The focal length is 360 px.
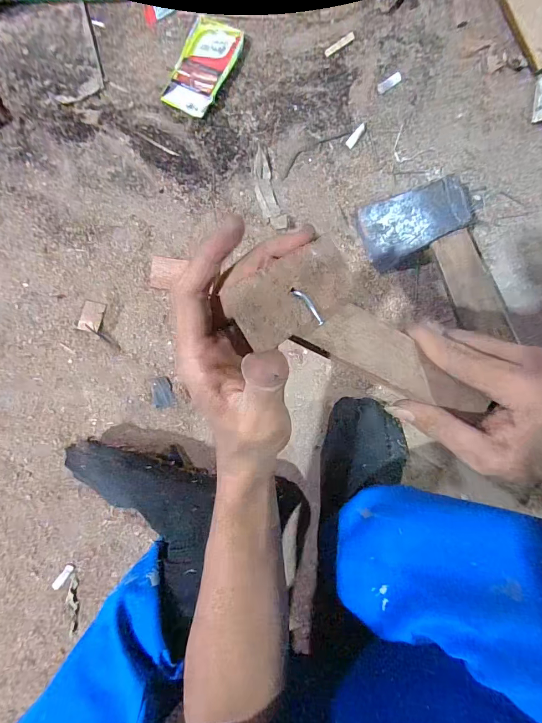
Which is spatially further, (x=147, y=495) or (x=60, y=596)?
(x=60, y=596)

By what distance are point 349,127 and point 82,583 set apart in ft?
2.143

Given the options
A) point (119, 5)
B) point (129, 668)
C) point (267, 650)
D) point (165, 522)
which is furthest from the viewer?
point (119, 5)

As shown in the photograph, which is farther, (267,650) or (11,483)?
(11,483)

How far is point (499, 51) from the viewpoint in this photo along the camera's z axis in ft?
1.415

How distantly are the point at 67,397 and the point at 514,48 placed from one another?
682 millimetres

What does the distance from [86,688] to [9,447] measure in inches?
10.86

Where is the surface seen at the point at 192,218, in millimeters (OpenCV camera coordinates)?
(-95, -172, 437)

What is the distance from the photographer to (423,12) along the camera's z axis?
0.430 m

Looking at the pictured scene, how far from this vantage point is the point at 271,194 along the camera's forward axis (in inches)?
17.09

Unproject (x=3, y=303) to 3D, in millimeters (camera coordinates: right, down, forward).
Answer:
(-326, -71, 440)

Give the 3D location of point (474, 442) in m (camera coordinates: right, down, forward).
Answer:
(0.129, 0.051, 0.230)

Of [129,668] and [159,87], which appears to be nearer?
[129,668]

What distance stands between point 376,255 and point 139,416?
0.349m

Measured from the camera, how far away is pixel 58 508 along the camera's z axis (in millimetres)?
452

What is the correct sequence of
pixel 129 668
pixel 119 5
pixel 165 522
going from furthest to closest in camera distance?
pixel 119 5, pixel 165 522, pixel 129 668

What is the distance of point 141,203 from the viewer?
1.424 feet

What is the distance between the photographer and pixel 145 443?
1.465ft

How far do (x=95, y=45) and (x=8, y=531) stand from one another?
0.598 metres

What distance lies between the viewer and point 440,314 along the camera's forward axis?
437 millimetres

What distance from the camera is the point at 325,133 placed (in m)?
0.429

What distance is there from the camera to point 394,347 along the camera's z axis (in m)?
0.226

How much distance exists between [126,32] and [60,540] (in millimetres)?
621
